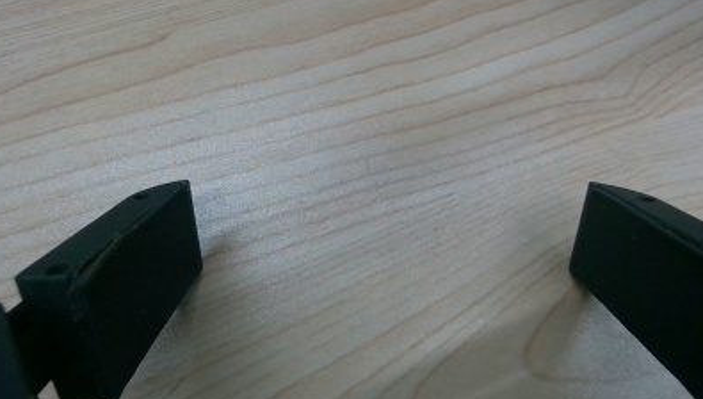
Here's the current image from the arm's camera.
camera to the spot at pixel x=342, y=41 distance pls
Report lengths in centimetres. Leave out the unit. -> 16.3
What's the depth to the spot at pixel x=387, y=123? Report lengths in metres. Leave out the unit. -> 0.145
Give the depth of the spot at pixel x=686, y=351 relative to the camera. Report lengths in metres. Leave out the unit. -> 0.068
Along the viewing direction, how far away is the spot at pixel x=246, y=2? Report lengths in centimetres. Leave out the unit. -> 17.2
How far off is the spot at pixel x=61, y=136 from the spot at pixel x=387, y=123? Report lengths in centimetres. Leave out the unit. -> 11.8
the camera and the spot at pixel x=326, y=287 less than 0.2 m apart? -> Yep.
